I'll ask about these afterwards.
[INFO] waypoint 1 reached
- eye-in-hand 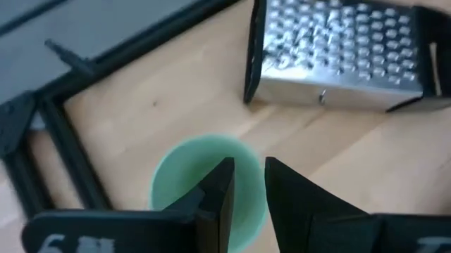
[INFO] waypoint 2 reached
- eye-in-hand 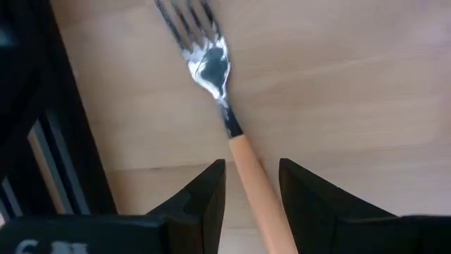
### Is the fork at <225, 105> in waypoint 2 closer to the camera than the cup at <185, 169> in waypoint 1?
yes

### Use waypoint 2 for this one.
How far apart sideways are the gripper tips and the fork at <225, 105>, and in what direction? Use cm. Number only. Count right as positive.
-1.1

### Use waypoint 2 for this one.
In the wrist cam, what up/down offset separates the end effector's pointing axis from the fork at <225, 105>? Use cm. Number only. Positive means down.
-2.4

